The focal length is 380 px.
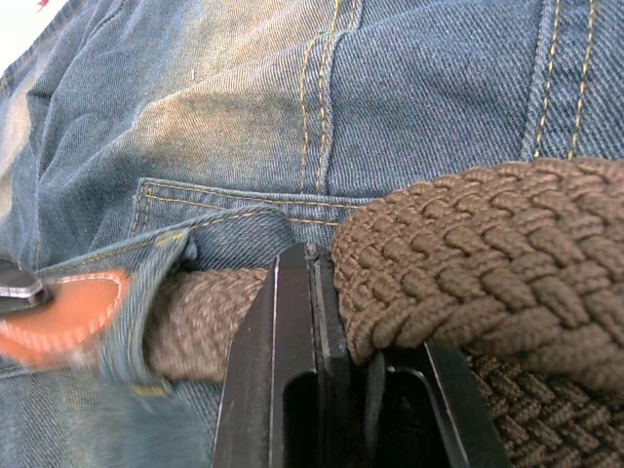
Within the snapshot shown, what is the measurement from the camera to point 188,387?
92mm

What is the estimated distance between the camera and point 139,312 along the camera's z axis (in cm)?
9.7

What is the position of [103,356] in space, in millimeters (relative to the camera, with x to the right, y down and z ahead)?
(-55, 33, 99)

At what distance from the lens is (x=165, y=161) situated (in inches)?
5.83

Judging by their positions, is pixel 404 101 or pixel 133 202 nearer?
pixel 404 101

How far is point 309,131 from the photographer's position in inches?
4.71

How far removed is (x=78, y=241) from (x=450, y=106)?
6.71 inches

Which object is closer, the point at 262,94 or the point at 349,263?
the point at 349,263

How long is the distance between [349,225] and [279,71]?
0.070 metres

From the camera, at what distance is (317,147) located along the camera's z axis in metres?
0.118

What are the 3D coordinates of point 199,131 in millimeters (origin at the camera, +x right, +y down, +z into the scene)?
(-42, -37, 142)

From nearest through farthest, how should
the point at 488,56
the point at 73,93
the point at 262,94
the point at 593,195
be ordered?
the point at 593,195 → the point at 488,56 → the point at 262,94 → the point at 73,93

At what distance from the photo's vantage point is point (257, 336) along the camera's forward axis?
0.206ft

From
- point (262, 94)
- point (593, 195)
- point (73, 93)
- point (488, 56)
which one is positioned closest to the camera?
point (593, 195)

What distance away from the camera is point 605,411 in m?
0.062

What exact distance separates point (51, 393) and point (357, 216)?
0.140 m

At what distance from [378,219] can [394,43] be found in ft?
0.201

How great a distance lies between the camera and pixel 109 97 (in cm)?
20.6

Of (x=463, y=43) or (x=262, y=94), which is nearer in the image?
(x=463, y=43)

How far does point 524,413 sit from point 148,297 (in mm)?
88

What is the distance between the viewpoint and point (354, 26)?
0.133m

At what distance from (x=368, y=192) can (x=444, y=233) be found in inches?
1.91

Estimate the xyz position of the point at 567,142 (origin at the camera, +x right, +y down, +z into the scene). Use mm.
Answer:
(57, -20, 84)
